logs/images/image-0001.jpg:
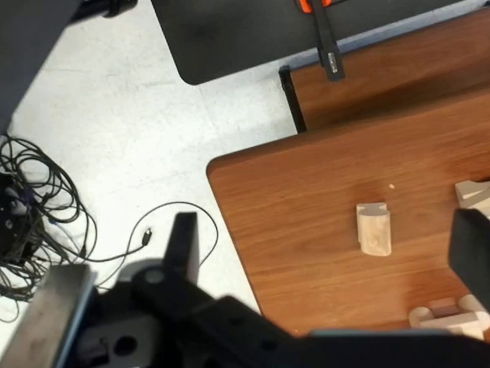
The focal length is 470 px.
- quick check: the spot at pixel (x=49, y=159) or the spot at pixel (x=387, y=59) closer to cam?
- Out of the spot at pixel (x=49, y=159) and the spot at pixel (x=387, y=59), closest to the camera is the spot at pixel (x=387, y=59).
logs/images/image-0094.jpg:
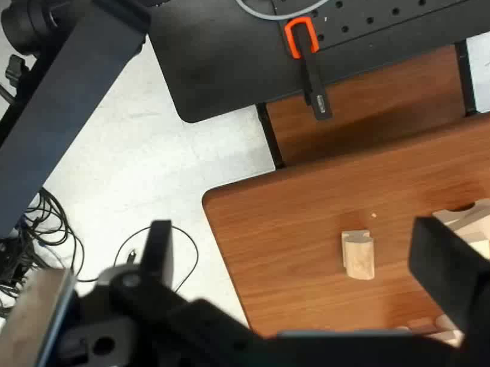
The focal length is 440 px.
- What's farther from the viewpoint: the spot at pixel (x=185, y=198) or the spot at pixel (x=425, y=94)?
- Of the spot at pixel (x=185, y=198) and the spot at pixel (x=425, y=94), the camera is farther from the spot at pixel (x=185, y=198).
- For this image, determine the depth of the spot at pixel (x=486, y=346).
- In camera coordinates, the spot at pixel (x=486, y=346) has a depth of 86 millimetres.
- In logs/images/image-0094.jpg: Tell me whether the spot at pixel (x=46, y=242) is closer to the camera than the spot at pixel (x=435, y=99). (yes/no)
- No.
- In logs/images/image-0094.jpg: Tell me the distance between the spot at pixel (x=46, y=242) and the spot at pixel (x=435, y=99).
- The distance from the spot at pixel (x=46, y=242) to the spot at pixel (x=435, y=99) is 1347 millimetres.
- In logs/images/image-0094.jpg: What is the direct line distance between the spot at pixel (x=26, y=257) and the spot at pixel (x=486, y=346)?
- The spot at pixel (x=486, y=346) lies at a distance from the spot at pixel (x=26, y=257) of about 1702 millimetres.
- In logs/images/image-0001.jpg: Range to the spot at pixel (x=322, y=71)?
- The estimated depth of the spot at pixel (x=322, y=71) from the camera is 1199 millimetres.
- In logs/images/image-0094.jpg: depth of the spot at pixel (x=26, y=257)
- The distance from the camera to the spot at pixel (x=26, y=257) comes out to 1549 millimetres.
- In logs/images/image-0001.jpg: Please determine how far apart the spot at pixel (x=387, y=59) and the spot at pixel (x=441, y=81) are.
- The vector from the spot at pixel (x=387, y=59) to the spot at pixel (x=441, y=81) has a length of 148 millimetres.
